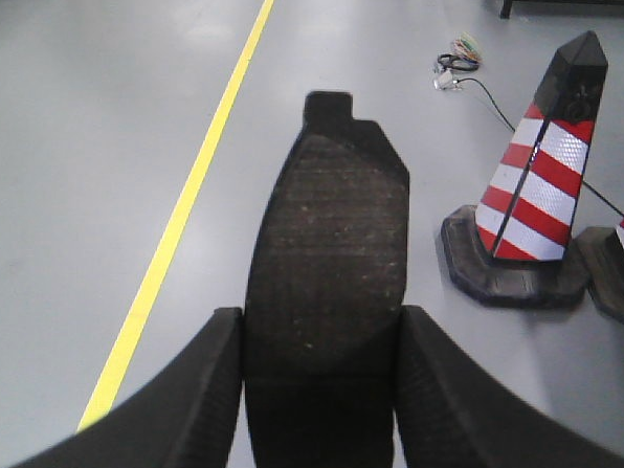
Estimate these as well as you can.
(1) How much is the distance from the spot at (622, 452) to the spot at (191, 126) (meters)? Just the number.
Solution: 1.71
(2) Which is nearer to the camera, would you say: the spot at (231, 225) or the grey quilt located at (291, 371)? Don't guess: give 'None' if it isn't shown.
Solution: None
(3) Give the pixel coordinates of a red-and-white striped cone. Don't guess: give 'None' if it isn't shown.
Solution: (535, 180)
